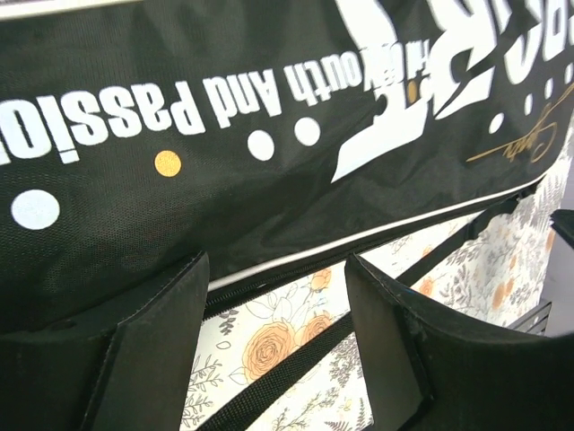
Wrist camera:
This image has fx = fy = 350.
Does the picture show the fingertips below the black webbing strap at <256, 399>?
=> no
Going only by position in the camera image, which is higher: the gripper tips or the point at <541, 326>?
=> the gripper tips
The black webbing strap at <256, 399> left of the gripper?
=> yes
